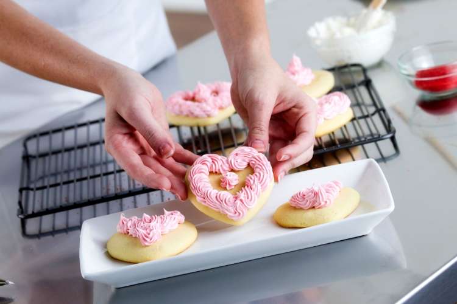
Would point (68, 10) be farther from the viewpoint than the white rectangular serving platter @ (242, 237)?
Yes
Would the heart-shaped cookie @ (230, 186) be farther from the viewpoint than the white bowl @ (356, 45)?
No
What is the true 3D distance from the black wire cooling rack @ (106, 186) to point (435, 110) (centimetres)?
Looks like 39.4 cm.
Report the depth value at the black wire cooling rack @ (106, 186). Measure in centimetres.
That's 106.6 cm.
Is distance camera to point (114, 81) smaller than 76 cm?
No
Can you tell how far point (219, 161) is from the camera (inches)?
That's 37.1 in.
